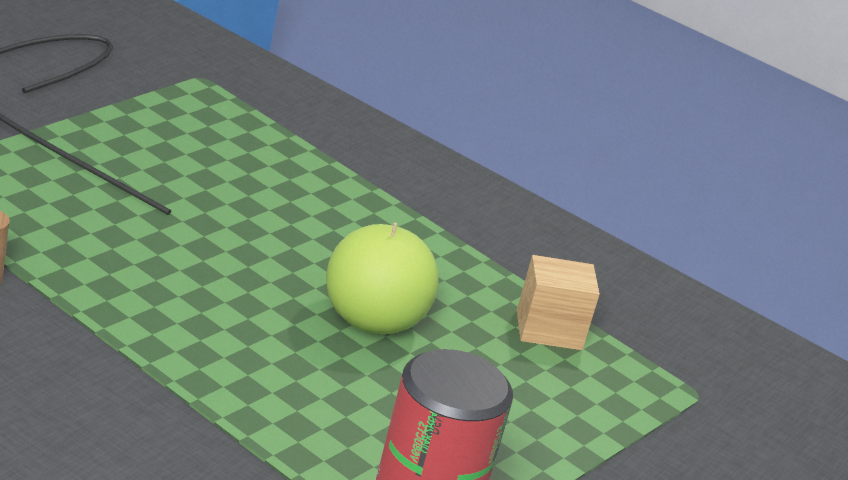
Operator: Find the depth of the block near [557, 302]. Answer in m.
Robot: 1.42m
Operator: Find the depth of the spot at pixel [395, 250]. Answer in m.
Robot: 1.37m
Operator: Find the depth of the spot at pixel [539, 269]. Answer in m.
Robot: 1.42m
Operator: Find the depth of the spot at pixel [584, 269]. Answer in m.
Robot: 1.44m
Operator: Find the depth of the spot at pixel [428, 399]. Answer in m.
Robot: 1.14m
Operator: Find the depth of the spot at pixel [383, 247]. Answer in m.
Robot: 1.37m
Operator: Tell me the distance between the camera and the spot at pixel [477, 473]. Answer in m.
Robot: 1.17m
Operator: Estimate the distance from the camera to the spot at pixel [576, 69]. Answer in m.
Robot: 3.64m
